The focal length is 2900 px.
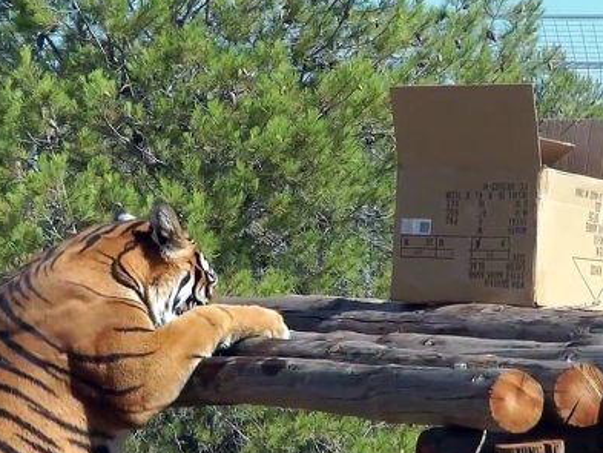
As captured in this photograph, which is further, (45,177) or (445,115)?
(45,177)

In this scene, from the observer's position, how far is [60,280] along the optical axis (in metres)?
9.54

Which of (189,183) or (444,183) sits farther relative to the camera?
(189,183)

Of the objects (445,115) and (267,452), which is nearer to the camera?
(445,115)

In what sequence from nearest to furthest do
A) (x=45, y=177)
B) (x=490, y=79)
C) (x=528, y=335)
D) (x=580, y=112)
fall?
1. (x=528, y=335)
2. (x=45, y=177)
3. (x=490, y=79)
4. (x=580, y=112)

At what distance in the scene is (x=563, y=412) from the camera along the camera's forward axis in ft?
23.0

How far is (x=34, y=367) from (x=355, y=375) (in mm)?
1774

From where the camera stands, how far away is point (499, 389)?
6.90 metres

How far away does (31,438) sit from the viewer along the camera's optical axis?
365 inches

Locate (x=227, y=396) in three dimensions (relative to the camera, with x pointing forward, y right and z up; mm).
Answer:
(8834, -225, -520)

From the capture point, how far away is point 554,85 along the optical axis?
66.0 feet

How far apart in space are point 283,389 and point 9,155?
20.4ft

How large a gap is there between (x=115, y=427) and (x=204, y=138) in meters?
5.53

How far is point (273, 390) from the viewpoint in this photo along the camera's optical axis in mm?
8388

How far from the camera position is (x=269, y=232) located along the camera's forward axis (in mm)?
15424

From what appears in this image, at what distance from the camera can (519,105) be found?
320 inches

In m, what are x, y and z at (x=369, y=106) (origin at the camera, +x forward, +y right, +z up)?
(15.25, 0.36, 0.63)

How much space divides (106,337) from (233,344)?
40cm

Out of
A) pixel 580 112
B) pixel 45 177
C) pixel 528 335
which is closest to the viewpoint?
pixel 528 335

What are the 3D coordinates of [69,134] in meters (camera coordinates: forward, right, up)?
(14.89, -1.19, 0.47)

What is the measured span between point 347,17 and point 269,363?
305 inches

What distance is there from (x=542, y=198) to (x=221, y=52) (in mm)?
6697

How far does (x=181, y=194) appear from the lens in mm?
14475
